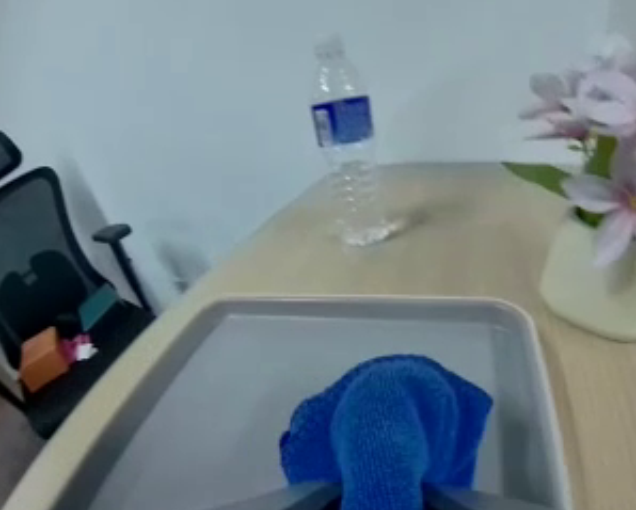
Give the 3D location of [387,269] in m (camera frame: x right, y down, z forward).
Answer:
(0.070, 0.014, 0.323)

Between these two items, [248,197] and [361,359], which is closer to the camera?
[361,359]

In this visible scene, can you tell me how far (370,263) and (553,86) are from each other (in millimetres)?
233

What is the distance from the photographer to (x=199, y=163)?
98.3cm

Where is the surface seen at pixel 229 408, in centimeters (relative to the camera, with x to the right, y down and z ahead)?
(-6.0, 9.6, 19.3)

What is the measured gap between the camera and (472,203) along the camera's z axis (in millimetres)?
434

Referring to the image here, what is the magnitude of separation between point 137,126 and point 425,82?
87.8 centimetres

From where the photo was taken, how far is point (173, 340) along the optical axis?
0.805 feet

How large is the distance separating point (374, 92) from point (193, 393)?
698mm

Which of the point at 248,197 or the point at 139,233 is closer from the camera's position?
the point at 248,197

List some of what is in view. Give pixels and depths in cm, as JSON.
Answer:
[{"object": "cloth", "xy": [383, 425], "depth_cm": 9.0}, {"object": "tray", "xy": [203, 404], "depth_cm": 20.2}]

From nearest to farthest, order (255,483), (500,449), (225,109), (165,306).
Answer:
(500,449) → (255,483) → (225,109) → (165,306)

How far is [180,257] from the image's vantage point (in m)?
1.22

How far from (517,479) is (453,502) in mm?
75

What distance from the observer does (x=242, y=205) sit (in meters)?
0.99

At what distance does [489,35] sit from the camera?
0.54 metres

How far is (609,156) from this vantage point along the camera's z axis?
0.417 ft

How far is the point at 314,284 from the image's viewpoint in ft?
1.08
